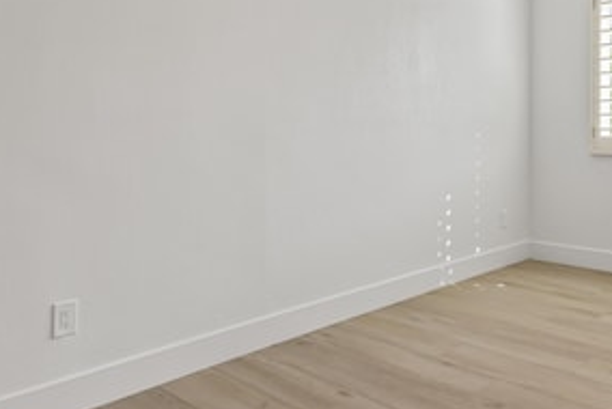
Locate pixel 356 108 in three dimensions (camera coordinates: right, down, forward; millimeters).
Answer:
(289, -532, 3393)

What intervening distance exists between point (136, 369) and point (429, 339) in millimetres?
1298

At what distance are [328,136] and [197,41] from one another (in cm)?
84

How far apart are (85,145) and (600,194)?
3288mm

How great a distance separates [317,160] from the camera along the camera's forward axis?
10.7 ft

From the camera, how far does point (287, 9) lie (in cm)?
305

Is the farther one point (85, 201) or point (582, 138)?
point (582, 138)

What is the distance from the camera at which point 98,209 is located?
8.62 ft

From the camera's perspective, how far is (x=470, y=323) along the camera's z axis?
327cm

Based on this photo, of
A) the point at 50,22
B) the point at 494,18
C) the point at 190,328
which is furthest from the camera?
the point at 494,18

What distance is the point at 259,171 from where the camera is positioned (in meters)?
3.06

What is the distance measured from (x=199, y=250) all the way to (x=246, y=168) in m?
0.42

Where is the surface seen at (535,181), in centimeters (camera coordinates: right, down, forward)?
(179, -17, 456)

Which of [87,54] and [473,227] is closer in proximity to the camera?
[87,54]

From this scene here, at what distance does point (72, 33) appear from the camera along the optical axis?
98.1 inches

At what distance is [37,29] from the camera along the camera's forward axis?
7.94ft

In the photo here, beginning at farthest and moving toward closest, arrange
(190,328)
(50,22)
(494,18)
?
(494,18) > (190,328) > (50,22)

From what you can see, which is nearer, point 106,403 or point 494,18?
point 106,403

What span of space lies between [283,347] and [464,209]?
5.32 ft

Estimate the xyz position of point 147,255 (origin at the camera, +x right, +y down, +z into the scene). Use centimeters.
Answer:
(-61, 19, 278)

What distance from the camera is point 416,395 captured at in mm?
2508

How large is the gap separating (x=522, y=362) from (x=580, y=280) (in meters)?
1.50

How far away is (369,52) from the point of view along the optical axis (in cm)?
341
